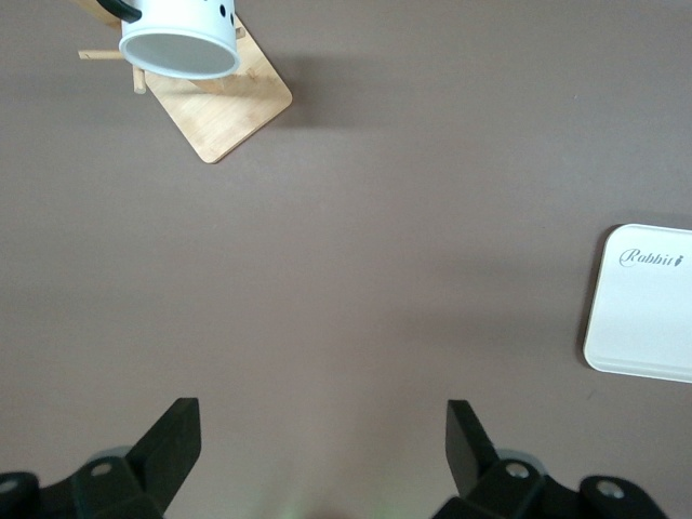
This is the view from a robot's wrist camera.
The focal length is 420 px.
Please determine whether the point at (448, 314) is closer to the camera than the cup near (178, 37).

No

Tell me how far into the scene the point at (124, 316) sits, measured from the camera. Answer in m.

0.659 m

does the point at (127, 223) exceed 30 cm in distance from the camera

Yes

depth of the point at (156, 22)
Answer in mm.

314 mm

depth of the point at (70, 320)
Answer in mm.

665 mm

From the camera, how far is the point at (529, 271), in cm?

61.6 cm

